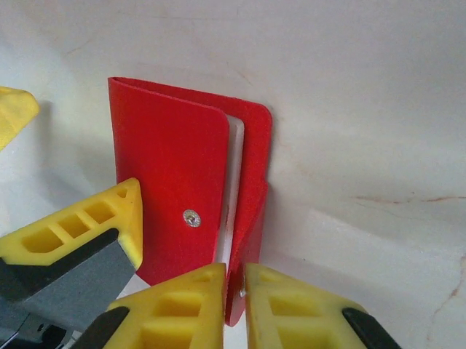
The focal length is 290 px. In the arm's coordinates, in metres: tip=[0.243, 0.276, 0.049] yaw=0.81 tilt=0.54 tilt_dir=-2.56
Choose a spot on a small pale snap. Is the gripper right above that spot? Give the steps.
Small pale snap: at (191, 217)
Going straight down, the gripper lands at: (278, 226)
Error right in the image ≈ -0.037 m
Error up in the image ≈ 0.001 m
Image right, in the arm's axes = (cos(yaw), sin(yaw)) = (cos(0.81), sin(0.81)) = (0.689, 0.724)
Image up, in the arm's axes = (-sin(yaw), cos(yaw)) = (-0.724, 0.689)
Move = error right × image right + error up × image up = -0.037 × (0.689, 0.724) + 0.001 × (-0.724, 0.689) = (-0.026, -0.026) m
Goal = tip + move = (0.243, 0.276) + (-0.026, -0.026) = (0.217, 0.250) m
Length of the move = √((-0.026)² + (-0.026)²) = 0.037 m
Lined up (within 0.02 m)? 0.037 ≥ 0.02, so no
